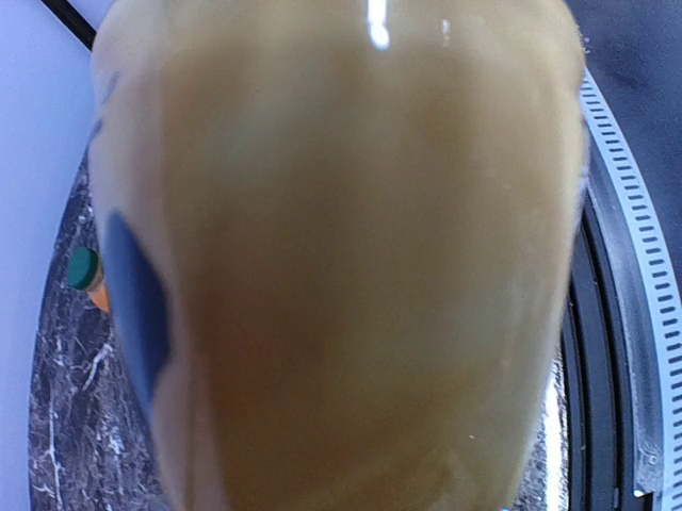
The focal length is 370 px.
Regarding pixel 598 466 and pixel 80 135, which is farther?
pixel 80 135

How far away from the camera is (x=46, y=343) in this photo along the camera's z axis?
17.15 inches

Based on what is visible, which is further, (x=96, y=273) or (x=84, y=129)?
(x=84, y=129)

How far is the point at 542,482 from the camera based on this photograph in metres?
0.21

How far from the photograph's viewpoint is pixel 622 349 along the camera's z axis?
224 millimetres

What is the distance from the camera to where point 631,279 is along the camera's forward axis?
0.783 ft

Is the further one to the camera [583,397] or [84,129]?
[84,129]

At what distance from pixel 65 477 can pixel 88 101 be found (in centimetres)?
71.7

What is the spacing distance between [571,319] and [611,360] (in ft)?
0.16

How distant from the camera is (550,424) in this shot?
22.7cm

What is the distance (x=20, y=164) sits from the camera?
0.47 metres

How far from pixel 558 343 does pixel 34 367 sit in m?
0.69

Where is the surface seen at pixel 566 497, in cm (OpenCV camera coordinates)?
(18.1, 18.6, 19.9)

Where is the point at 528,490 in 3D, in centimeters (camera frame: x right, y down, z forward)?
(15.0, 17.9, 21.3)

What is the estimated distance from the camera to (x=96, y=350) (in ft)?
1.29

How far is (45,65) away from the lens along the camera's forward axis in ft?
1.66

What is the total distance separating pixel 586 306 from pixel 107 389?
512mm
